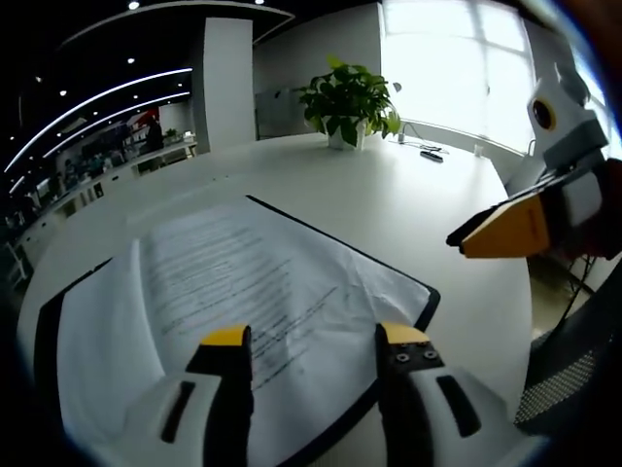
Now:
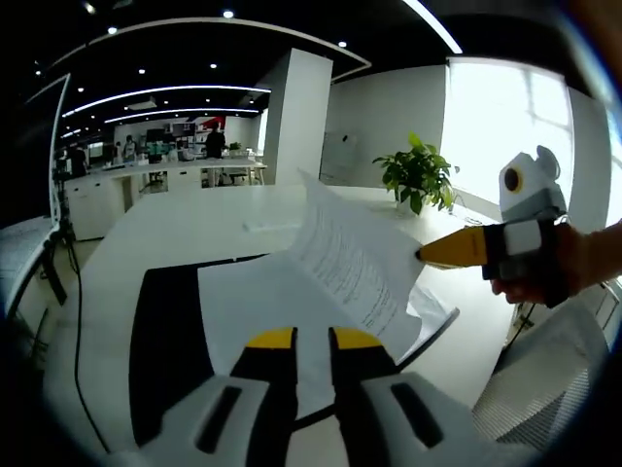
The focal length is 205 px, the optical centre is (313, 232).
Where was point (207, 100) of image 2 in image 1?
[135, 97]
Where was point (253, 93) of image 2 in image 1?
[178, 76]
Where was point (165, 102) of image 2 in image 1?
[95, 113]
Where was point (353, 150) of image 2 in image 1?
[287, 103]
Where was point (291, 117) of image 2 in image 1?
[214, 87]
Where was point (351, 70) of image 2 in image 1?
[274, 27]
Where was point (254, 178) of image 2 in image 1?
[190, 157]
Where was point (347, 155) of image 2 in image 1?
[282, 111]
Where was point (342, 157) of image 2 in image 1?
[278, 114]
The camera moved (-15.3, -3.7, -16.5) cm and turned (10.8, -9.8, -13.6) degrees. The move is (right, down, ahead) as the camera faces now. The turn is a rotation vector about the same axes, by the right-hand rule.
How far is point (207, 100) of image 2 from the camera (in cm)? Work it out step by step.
In image 1: (135, 97)
Lens distortion: too large to triangulate
Estimated depth: about 490.7 cm
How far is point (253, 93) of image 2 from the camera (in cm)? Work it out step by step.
In image 1: (178, 76)
Lens distortion: too large to triangulate
Estimated depth: about 517.2 cm
